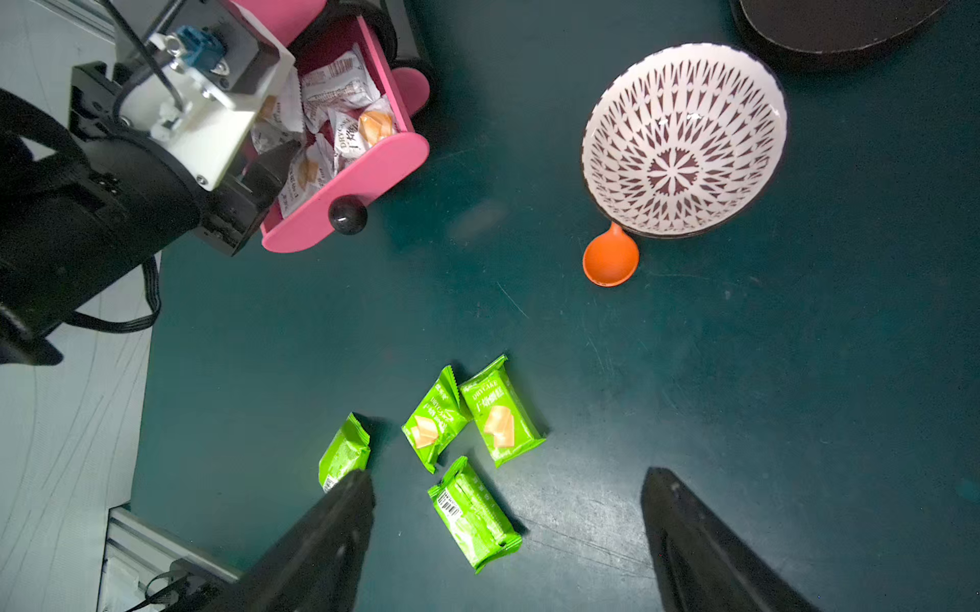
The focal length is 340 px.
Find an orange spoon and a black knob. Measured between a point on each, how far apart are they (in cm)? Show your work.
Orange spoon: pixel (610, 260), depth ≈ 27.4 cm
Black knob: pixel (348, 213), depth ≈ 27.9 cm
Difference in the image plane ≈ 21.4 cm
Depth difference = 27.9 - 27.4 = 0.5 cm
Total distance = √(difference in the image plane² + depth difference²) = √(21.4² + 0.5²) = 21.4 cm
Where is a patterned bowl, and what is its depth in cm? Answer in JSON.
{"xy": [685, 128], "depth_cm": 24.6}
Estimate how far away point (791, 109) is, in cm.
24.5
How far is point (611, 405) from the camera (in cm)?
26.7
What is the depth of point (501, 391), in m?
0.286
